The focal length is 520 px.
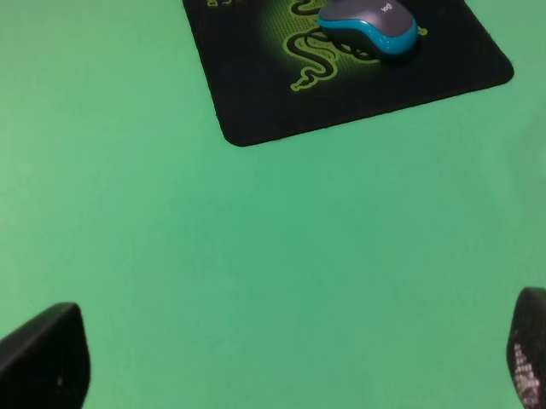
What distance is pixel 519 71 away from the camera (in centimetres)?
48.9

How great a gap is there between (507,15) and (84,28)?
424mm

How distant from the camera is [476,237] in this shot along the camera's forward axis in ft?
1.30

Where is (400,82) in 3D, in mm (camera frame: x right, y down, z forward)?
(118, -110, 480)

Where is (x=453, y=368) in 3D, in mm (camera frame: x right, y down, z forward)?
(119, 110, 345)

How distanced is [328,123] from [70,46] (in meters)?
0.26

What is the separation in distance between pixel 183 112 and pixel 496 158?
271mm

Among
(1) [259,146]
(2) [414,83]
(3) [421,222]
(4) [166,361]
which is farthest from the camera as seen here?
(2) [414,83]

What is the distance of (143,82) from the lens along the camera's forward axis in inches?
18.99

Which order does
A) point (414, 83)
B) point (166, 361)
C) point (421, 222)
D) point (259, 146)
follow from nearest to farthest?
point (166, 361) < point (421, 222) < point (259, 146) < point (414, 83)

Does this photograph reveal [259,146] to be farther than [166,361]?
Yes

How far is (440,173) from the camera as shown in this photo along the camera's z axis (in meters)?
0.43

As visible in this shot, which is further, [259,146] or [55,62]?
[55,62]

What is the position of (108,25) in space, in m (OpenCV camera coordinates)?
(-0.163, -0.176, 0.523)

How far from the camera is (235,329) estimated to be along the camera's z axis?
359 millimetres

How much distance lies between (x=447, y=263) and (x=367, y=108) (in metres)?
0.16

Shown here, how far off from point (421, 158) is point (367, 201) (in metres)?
0.07

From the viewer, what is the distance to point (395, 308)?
367mm

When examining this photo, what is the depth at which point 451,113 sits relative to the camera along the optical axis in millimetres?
462

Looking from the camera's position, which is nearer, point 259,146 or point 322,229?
point 322,229

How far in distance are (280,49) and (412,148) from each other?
0.530ft

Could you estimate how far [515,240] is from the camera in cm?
39.6

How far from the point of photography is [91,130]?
0.45 meters
